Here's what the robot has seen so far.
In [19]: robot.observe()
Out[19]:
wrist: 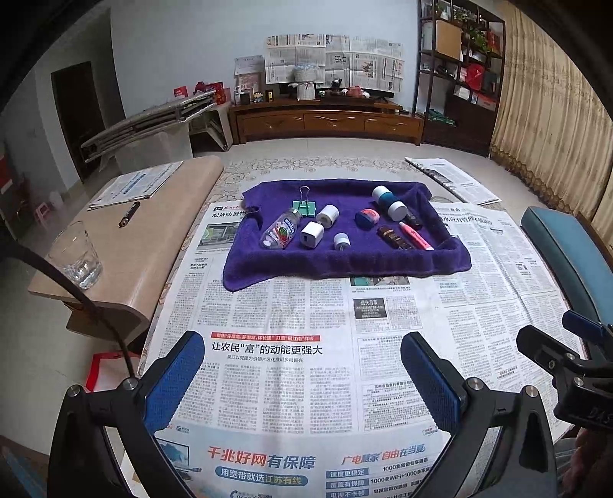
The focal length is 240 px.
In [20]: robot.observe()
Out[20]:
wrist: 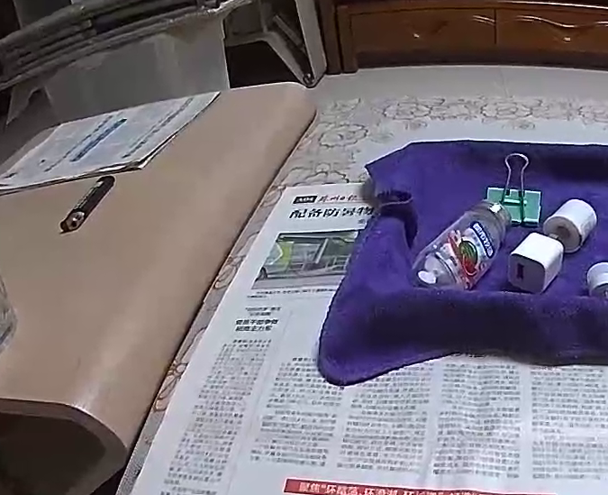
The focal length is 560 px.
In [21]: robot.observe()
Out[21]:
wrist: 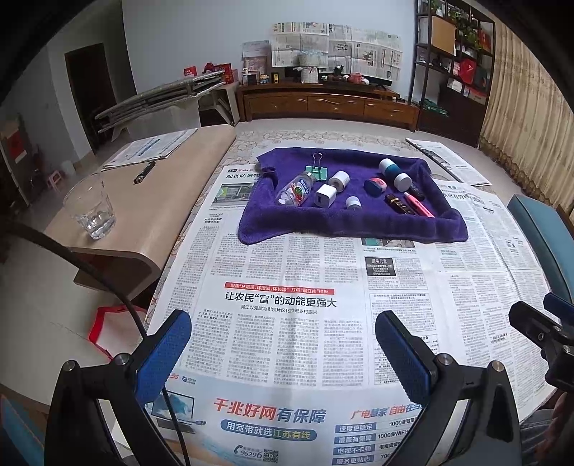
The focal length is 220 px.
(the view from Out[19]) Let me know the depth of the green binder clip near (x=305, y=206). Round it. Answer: ~42 centimetres.
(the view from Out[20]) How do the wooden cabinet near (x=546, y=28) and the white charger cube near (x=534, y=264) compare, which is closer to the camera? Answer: The white charger cube.
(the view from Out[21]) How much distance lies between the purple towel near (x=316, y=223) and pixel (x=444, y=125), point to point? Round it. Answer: ~267 centimetres.
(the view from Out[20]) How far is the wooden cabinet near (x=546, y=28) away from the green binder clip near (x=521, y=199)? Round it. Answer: ~188 centimetres.
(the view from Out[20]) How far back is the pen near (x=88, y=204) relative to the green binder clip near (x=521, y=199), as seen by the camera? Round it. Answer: ~8 centimetres.
